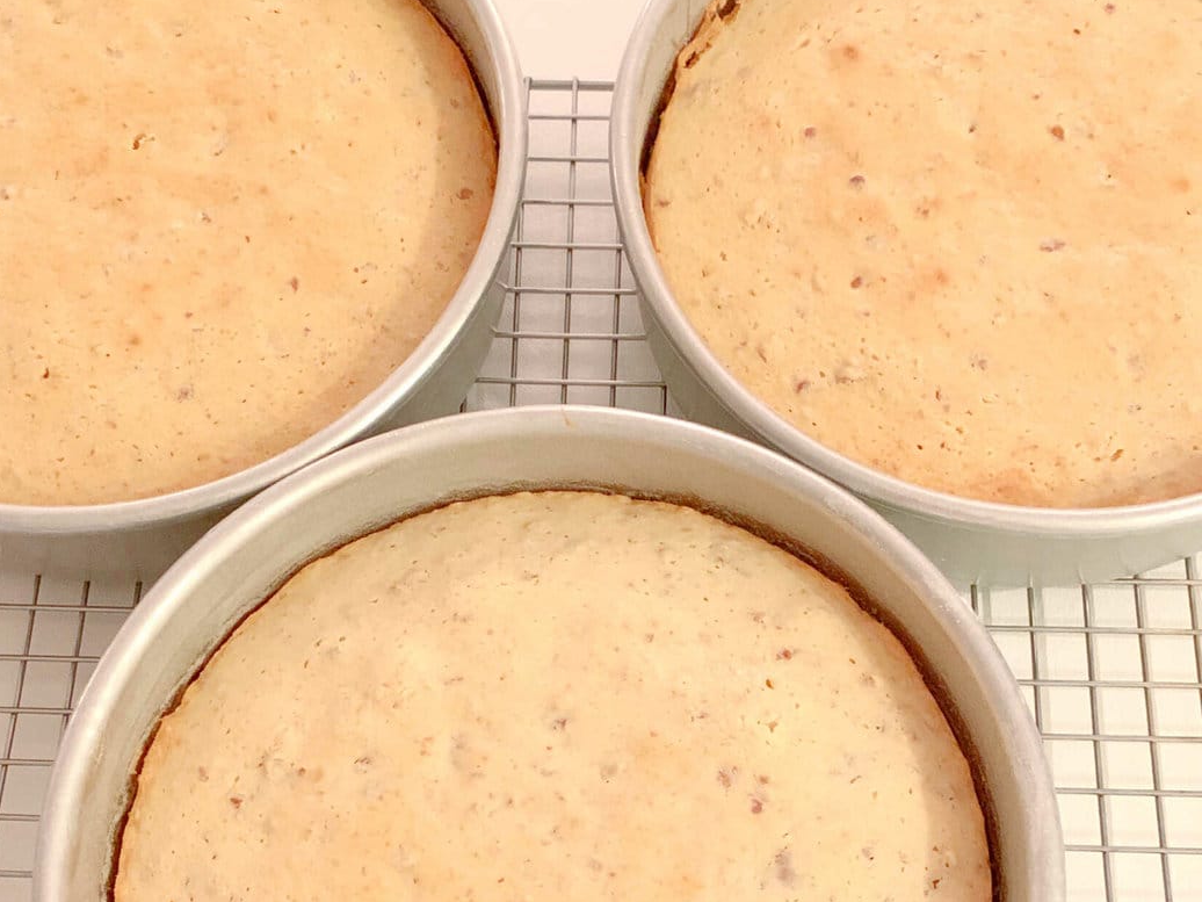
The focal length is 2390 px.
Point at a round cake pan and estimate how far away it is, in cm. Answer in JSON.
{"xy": [419, 489], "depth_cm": 55.8}
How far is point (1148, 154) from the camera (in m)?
0.579
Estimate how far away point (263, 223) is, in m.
0.579
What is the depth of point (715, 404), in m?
0.555
